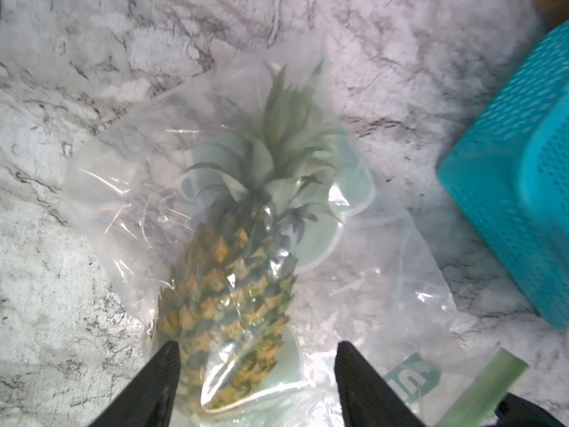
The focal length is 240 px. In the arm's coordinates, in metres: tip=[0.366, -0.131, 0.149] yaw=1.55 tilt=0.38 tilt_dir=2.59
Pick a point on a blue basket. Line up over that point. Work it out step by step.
Blue basket: at (512, 174)
Where the gripper would land: (224, 251)
Gap right in the picture ≈ 0.189 m
Gap up in the picture ≈ 0.068 m
Picture right, in the arm's axes = (cos(yaw), sin(yaw)) = (cos(1.55), sin(1.55)) = (0.021, 1.000)
Picture up, in the arm's axes = (-sin(yaw), cos(yaw)) = (-1.000, 0.021)
Move = gap right × picture right + gap up × picture up = 0.189 × (0.021, 1.000) + 0.068 × (-1.000, 0.021) = (-0.064, 0.190) m
Target = tip + move = (0.366, -0.131) + (-0.064, 0.190) = (0.302, 0.059) m
Distance to move = √((-0.064)² + 0.190²) = 0.200 m
Lined up before moving (within 0.02 m)? 0.200 ≥ 0.02, so no
